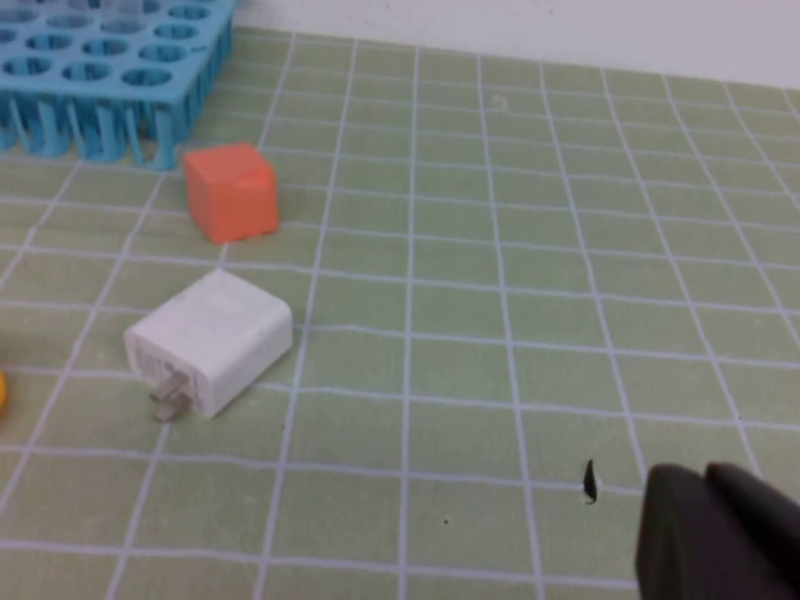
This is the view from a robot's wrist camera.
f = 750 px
Q1. Teleop here, how wide is the white plug adapter at (209, 341) so I can set the jaws? A rough figure will do. Tell me briefly.
A1. 0.06 m, roughly.

Q2. Could you estimate how far the white plug adapter at (209, 341) is from the camera? A rough figure will do. Tell me briefly.
A2. I'd say 0.31 m.

